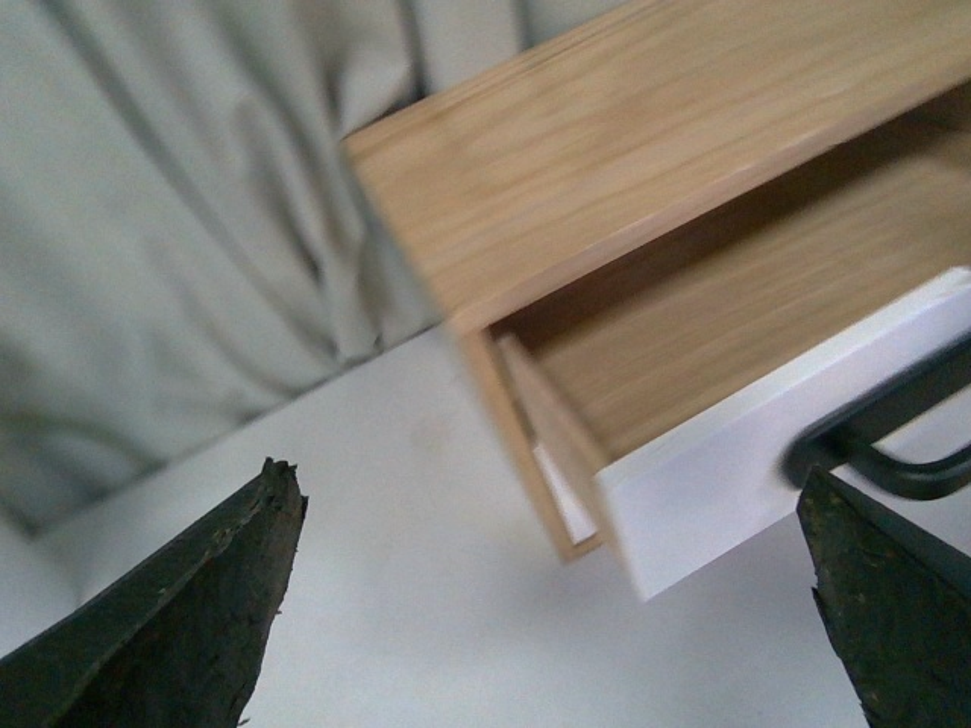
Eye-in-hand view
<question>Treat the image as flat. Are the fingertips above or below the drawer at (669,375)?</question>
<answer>Below</answer>
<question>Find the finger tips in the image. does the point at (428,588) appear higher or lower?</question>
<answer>Lower</answer>
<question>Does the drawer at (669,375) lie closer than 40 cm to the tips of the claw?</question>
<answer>Yep</answer>
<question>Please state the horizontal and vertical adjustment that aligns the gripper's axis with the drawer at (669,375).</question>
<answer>8.2 cm right; 8.5 cm down</answer>
